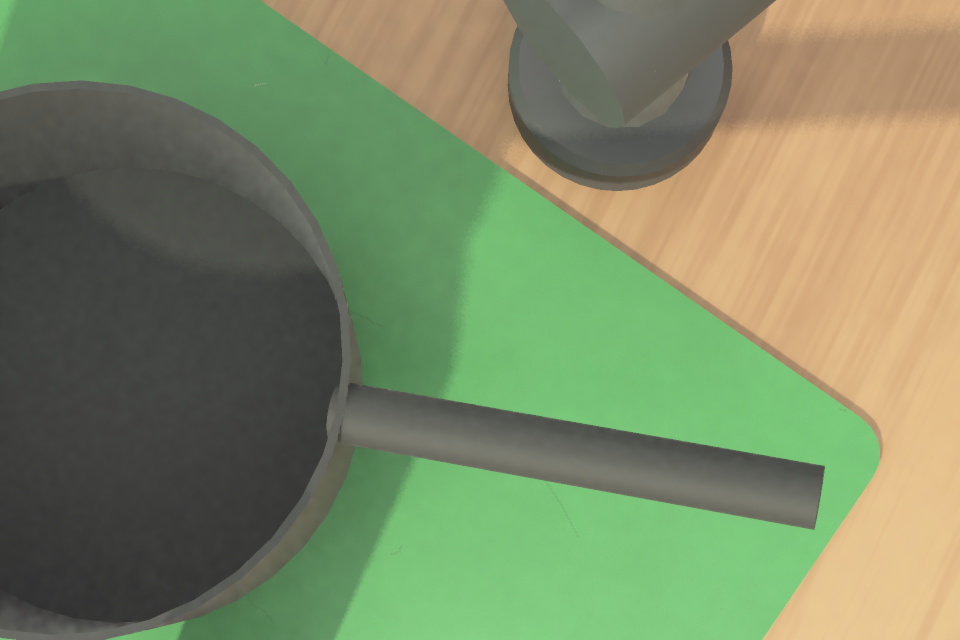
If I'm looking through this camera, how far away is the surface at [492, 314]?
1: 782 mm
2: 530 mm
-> 1
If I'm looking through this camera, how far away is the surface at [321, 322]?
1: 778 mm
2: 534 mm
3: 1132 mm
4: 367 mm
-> 1
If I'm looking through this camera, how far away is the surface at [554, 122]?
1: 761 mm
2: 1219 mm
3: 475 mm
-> 1
